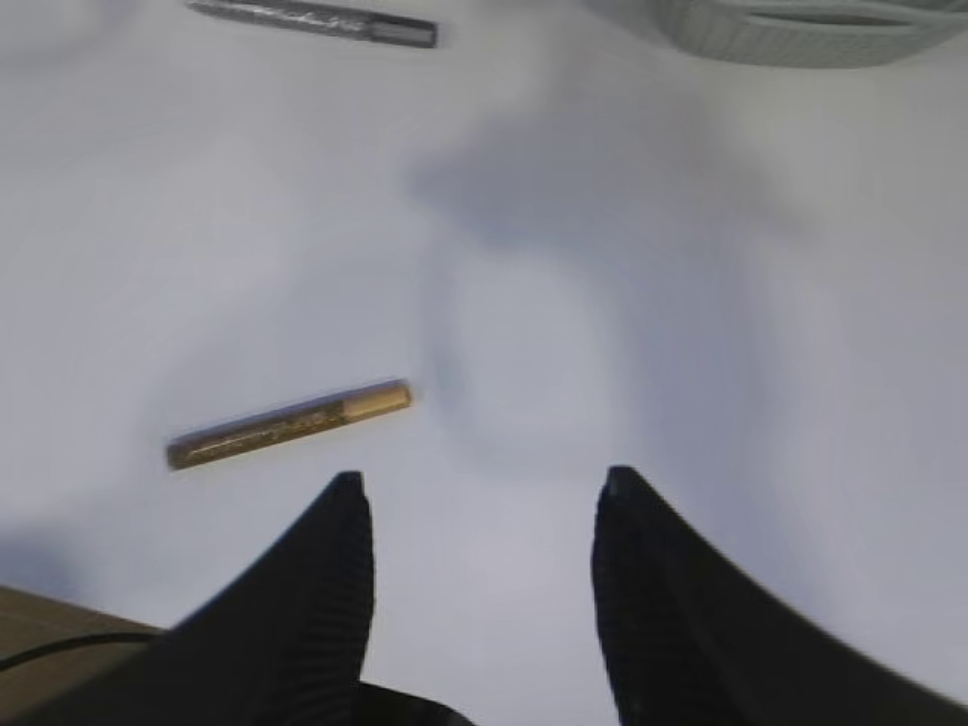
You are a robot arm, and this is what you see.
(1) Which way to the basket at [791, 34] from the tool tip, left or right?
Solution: right
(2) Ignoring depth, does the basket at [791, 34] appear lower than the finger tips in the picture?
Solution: no
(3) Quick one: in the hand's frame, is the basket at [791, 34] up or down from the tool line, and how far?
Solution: up by 6 cm
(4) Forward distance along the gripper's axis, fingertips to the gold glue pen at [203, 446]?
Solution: ~23 cm
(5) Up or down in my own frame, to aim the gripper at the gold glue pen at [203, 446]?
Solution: down
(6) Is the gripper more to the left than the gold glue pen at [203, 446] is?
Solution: no
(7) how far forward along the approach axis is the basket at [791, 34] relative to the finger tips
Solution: ~22 cm
